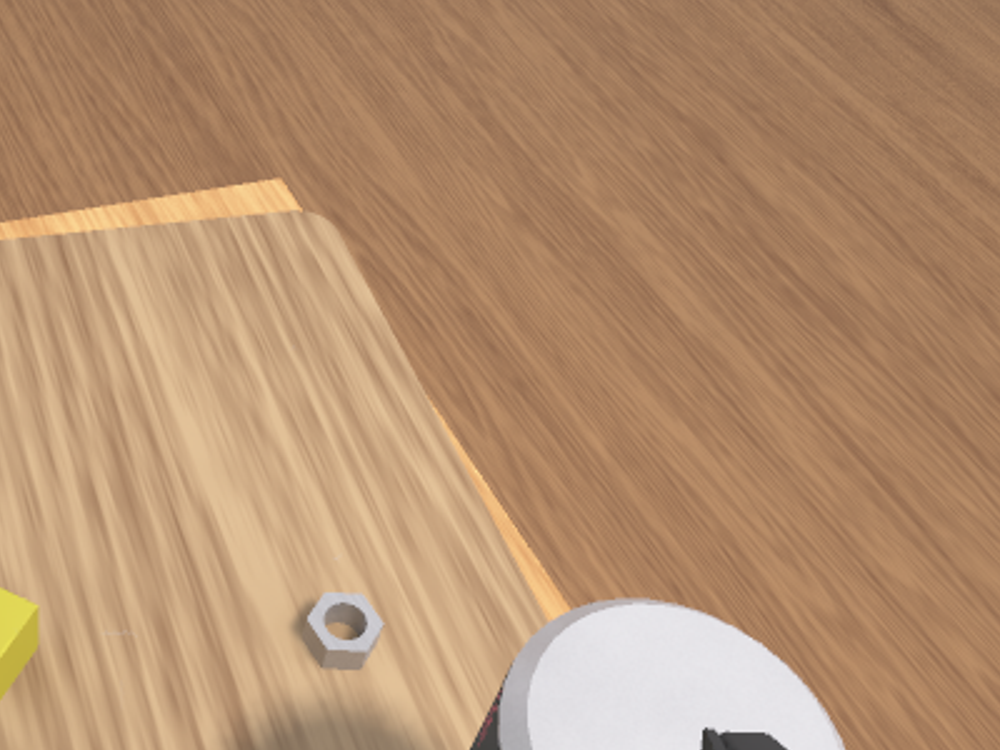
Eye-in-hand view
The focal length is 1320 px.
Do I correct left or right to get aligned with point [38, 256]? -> Left.
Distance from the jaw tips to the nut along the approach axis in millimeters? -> Around 205 millimeters.
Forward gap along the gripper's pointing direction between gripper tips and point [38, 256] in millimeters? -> Around 335 millimeters.
